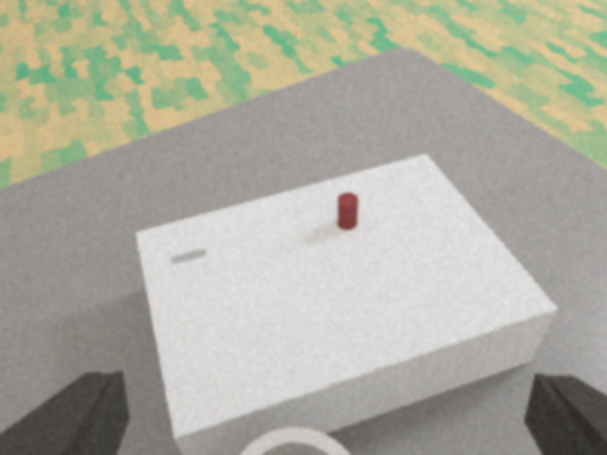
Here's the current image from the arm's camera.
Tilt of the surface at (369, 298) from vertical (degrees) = 90
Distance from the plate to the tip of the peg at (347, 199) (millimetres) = 14
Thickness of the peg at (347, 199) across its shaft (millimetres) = 9
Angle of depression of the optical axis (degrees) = 46
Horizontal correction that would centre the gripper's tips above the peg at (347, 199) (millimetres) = 105
